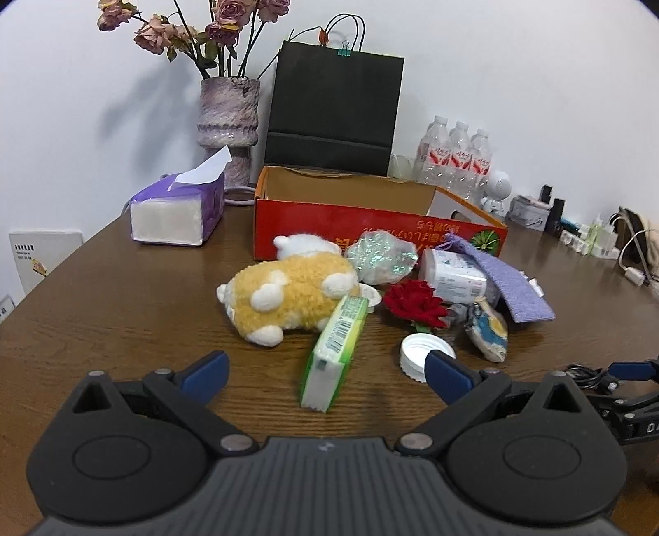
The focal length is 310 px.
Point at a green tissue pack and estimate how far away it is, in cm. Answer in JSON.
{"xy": [336, 346], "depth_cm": 15.9}
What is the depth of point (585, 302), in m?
0.36
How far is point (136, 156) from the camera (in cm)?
63.5
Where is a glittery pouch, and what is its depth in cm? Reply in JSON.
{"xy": [380, 257], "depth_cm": 29.7}
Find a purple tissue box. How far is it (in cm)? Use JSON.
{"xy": [178, 212], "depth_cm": 32.6}
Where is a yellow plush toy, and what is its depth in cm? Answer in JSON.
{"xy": [288, 292], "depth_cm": 21.1}
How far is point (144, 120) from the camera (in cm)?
59.5
